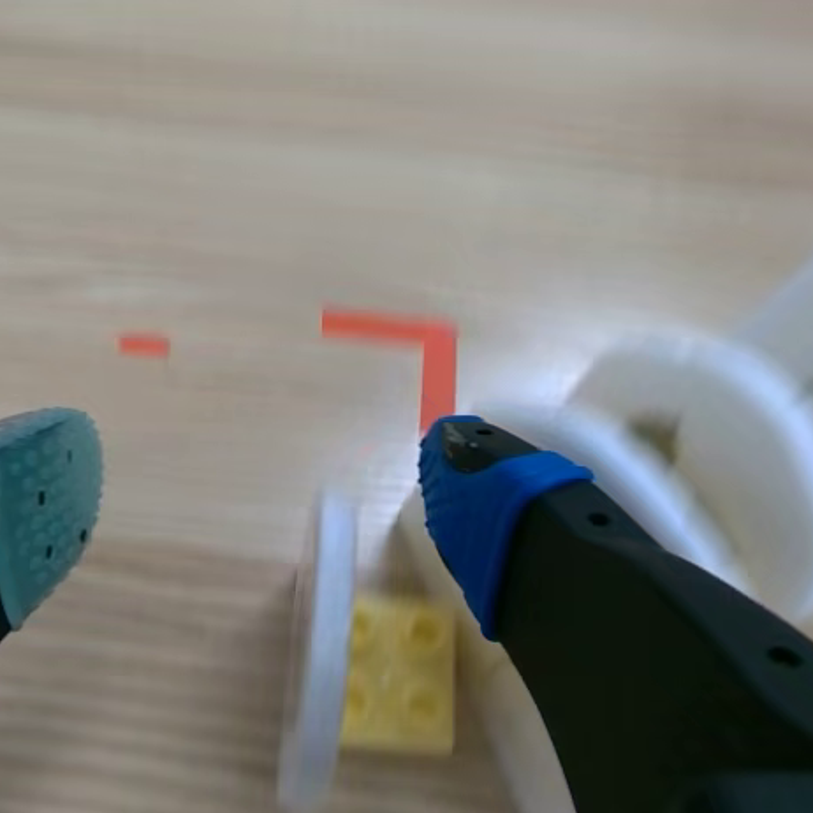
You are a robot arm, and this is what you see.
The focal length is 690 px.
Does the width of the yellow studded brick exceed 10 mm? yes
Figure out the length of the yellow studded brick. (in mm) ~38 mm
How far is the yellow studded brick from me, looking through this camera? (in mm) ~170 mm
